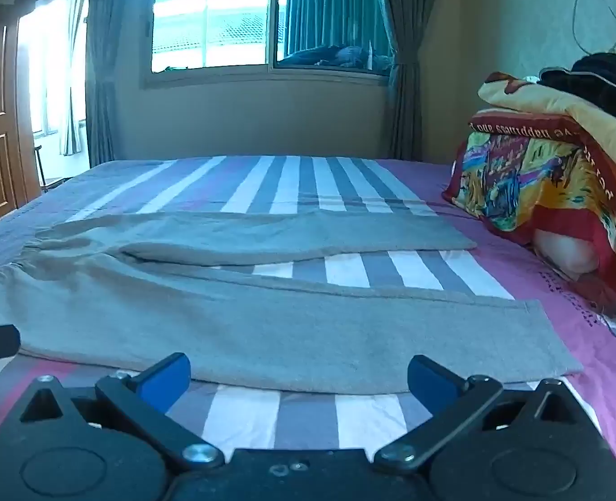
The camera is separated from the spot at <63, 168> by 306.6 centimetres.
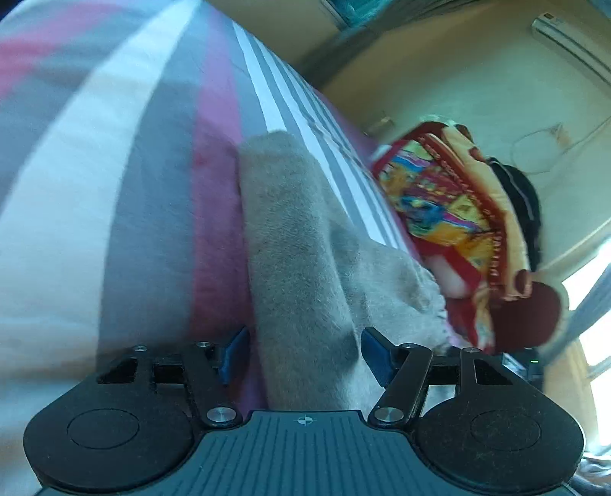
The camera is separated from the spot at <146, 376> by 6.9 centimetres.
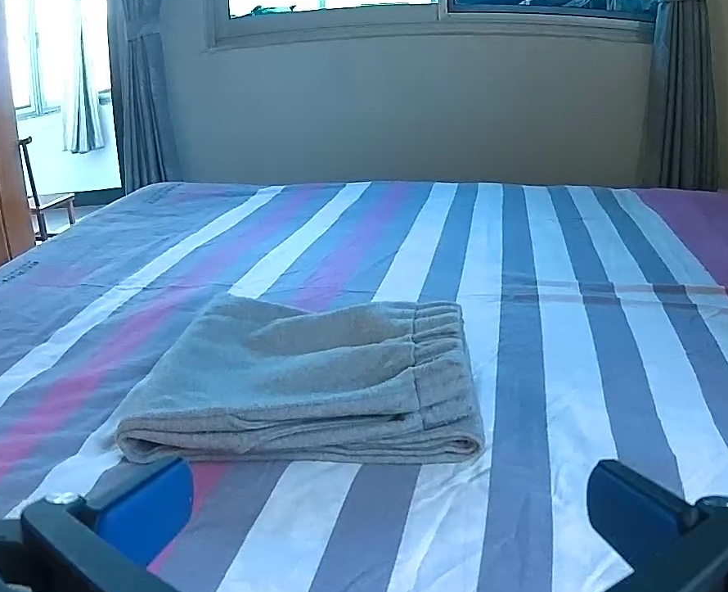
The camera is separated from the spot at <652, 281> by 76.3 centimetres.
